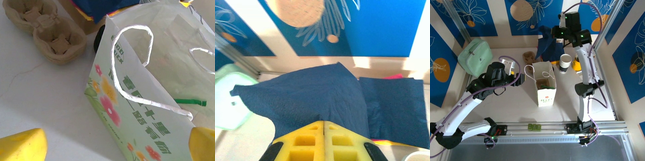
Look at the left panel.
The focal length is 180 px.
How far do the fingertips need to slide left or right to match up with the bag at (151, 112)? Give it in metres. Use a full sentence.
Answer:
The sideways correction needed to align the end effector with the bag at (151, 112) is 0.041 metres right.
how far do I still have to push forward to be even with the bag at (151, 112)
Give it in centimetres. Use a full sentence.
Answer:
To be level with the bag at (151, 112), the gripper must still advance 10.4 centimetres.
